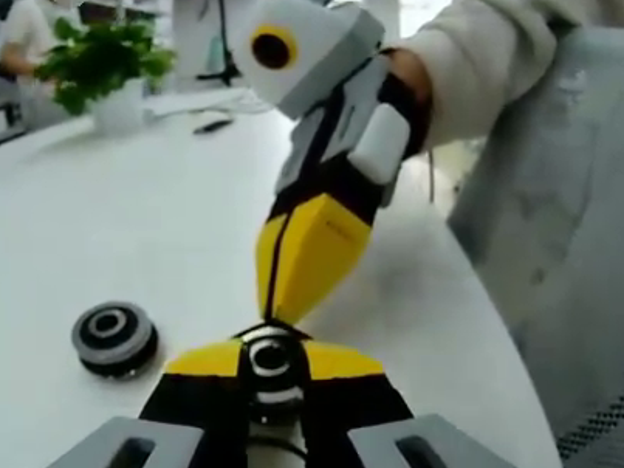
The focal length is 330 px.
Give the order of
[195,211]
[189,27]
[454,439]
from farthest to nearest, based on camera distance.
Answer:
[189,27]
[195,211]
[454,439]

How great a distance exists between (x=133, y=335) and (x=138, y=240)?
12.9 centimetres

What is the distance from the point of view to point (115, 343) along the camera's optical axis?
0.406 feet

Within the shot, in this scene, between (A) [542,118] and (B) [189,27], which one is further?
(B) [189,27]

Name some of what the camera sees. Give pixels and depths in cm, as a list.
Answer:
- wheel (273, 355): 12.8 cm

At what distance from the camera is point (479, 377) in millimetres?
133

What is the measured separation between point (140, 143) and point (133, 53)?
0.23 metres

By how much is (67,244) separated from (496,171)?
370 mm

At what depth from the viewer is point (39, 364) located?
11.9 centimetres

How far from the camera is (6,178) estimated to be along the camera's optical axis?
386 mm

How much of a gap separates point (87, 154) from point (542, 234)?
2.250 feet

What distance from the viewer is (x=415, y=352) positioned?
5.97 inches

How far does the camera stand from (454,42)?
0.616 ft

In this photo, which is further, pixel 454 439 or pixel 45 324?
pixel 45 324

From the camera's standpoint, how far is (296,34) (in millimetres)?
149

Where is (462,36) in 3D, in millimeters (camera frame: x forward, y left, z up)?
(187, -113, 134)

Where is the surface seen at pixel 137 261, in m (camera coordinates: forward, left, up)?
(0.215, 0.125, -0.023)

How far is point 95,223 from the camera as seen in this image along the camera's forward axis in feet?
0.85
